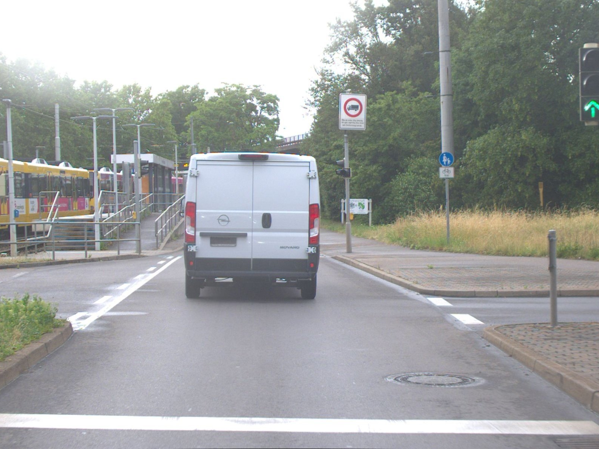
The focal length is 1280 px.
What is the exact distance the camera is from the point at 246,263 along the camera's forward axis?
18.3m

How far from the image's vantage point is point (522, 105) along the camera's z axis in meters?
48.7

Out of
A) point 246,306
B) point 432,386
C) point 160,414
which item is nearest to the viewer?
point 160,414

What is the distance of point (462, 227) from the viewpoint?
36.9m

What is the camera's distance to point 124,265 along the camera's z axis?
26.6 metres

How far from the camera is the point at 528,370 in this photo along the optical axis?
11210mm

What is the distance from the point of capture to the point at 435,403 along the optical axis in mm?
9457

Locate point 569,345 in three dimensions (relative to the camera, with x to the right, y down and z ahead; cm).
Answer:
(259, 115, 1235)

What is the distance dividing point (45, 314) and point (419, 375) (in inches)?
164

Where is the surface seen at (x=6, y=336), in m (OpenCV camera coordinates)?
(-2.57, 0.97, 11.19)

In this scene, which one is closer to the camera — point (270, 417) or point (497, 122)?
point (270, 417)

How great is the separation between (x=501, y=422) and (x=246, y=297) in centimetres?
1007

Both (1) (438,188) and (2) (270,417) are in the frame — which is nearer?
(2) (270,417)

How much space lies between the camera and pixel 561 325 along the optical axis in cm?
1408

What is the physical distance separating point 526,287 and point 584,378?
10667 mm

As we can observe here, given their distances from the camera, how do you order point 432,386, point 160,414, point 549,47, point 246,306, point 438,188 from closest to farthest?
point 160,414 → point 432,386 → point 246,306 → point 549,47 → point 438,188

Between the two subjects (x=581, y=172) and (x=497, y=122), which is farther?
(x=497, y=122)

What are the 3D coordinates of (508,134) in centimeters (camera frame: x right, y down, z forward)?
(788, -337, 4850)

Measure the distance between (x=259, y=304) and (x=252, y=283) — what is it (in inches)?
34.7

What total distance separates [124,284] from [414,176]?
34.9 meters

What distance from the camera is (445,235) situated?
37.1m

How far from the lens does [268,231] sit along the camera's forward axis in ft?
60.1

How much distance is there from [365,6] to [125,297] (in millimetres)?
50765
